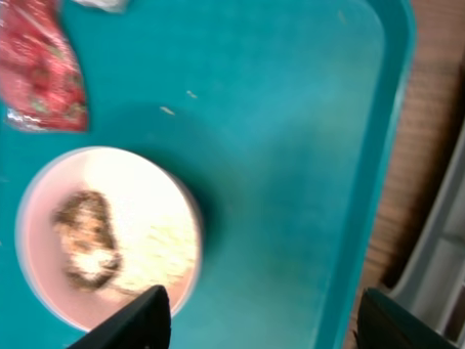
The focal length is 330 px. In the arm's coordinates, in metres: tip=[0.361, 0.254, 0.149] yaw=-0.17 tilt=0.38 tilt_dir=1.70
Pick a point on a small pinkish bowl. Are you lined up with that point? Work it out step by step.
Small pinkish bowl: at (145, 194)
Where the gripper would land: (286, 218)
Gap right in the image ≈ -0.097 m
Gap up in the image ≈ 0.017 m
Image right, in the arm's axes = (cos(yaw), sin(yaw)) = (cos(-0.17), sin(-0.17)) = (0.986, -0.169)
Image up, in the arm's axes = (-sin(yaw), cos(yaw)) = (0.169, 0.986)
Move = gap right × image right + gap up × image up = -0.097 × (0.986, -0.169) + 0.017 × (0.169, 0.986) = (-0.093, 0.033) m
New position = tip + move = (0.361, 0.254) + (-0.093, 0.033) = (0.268, 0.287) m
Length of the move = √((-0.093)² + 0.033²) = 0.099 m
Lined up (within 0.02 m)? 0.099 ≥ 0.02, so no
